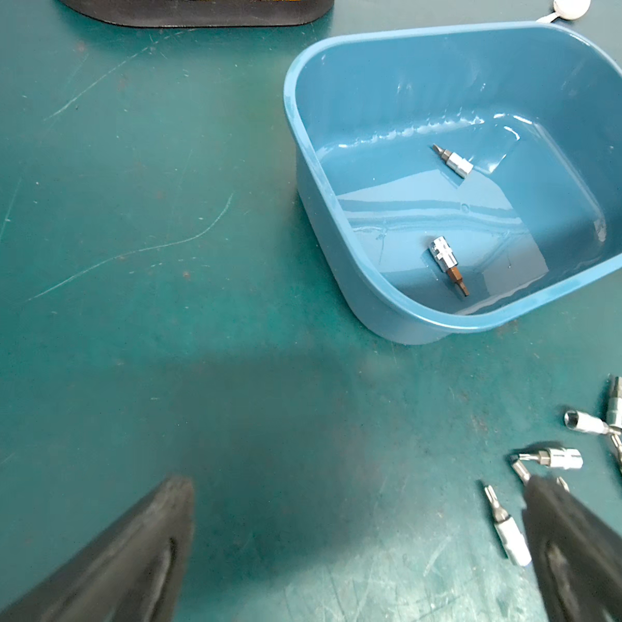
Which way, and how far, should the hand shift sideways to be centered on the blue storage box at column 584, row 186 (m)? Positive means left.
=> -0.175
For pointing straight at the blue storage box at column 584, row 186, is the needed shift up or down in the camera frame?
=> up
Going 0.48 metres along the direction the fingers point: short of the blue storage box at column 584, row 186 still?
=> No.
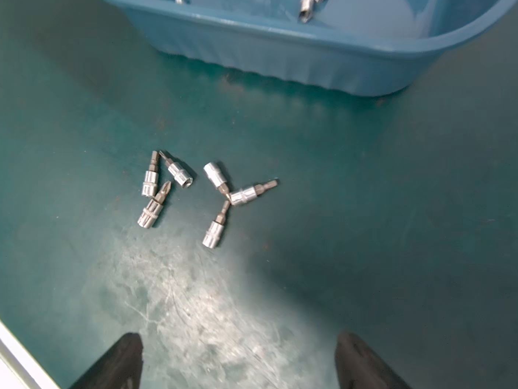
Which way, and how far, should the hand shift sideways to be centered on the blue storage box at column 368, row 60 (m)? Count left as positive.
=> -0.065
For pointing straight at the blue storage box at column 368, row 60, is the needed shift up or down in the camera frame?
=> up
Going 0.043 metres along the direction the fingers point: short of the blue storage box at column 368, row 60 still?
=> Yes.
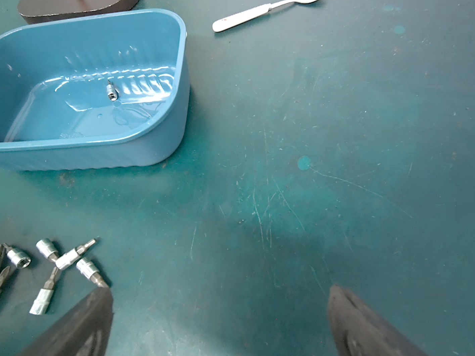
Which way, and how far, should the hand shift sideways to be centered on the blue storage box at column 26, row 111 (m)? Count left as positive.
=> +0.257
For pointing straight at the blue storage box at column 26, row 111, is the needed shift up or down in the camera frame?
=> up
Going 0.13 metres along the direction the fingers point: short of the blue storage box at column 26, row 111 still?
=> Yes.
